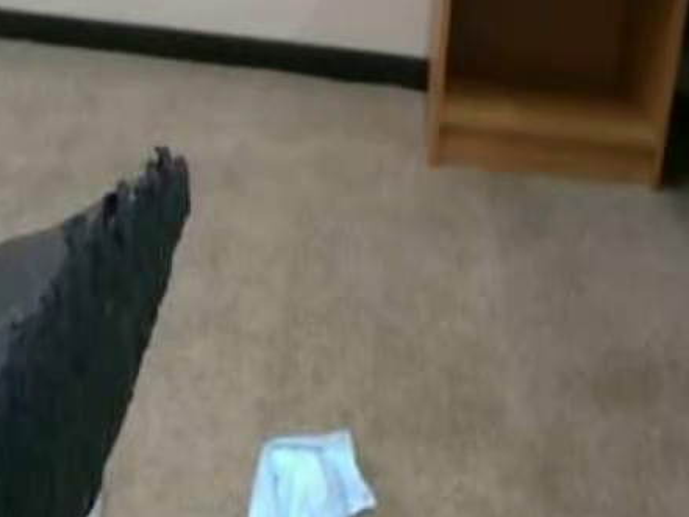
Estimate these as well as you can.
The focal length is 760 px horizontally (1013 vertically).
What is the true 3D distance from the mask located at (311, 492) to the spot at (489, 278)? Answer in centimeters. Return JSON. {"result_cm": 40.3}
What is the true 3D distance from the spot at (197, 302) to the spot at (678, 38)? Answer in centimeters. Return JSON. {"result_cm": 81.8}
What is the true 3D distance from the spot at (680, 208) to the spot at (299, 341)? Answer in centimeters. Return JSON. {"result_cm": 68.0}
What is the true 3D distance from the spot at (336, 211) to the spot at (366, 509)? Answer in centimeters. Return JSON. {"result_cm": 47.7}
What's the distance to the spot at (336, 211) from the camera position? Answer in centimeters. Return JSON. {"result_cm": 112.3}
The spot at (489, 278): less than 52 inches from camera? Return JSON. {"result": true}
